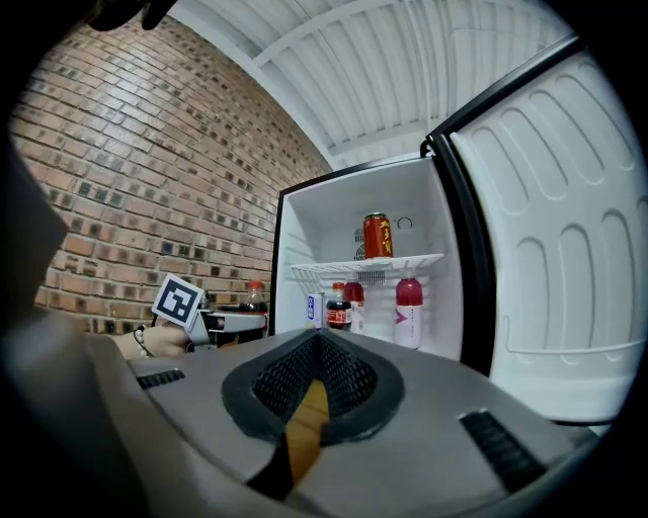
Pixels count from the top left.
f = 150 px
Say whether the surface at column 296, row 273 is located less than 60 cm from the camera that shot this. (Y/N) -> Y
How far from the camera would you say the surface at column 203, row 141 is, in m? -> Approx. 0.507 m
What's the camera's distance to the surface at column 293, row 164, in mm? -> Approx. 1096 mm
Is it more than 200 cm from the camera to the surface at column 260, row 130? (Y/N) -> N
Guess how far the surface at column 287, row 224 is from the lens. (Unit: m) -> Approx. 0.402 m
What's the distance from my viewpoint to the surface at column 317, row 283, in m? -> Approx. 0.503 m
